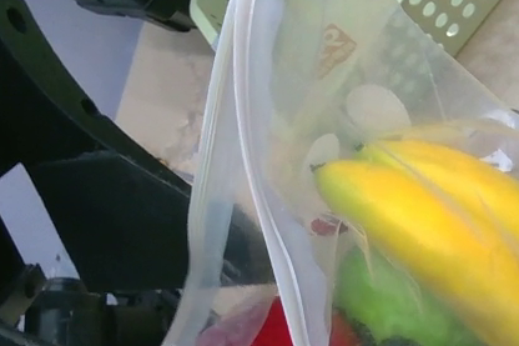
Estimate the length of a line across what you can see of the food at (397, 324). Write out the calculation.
Real size: about 2.7 cm
Endpoints: (380, 345), (426, 291)
Size in the image = sqrt((426 - 380)^2 + (345 - 291)^2) = 71 px
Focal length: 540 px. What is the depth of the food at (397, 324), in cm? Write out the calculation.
Distance from the camera = focal length * real size / size in the image = 540 * 2.7 / 71 = 20.5 cm
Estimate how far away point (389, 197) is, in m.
0.185
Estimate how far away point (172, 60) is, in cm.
63.5
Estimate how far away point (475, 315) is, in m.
0.188
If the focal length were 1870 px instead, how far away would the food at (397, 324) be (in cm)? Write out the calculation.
Distance from the camera = focal length * real size / size in the image = 1870 * 2.7 / 71 = 71.1 cm
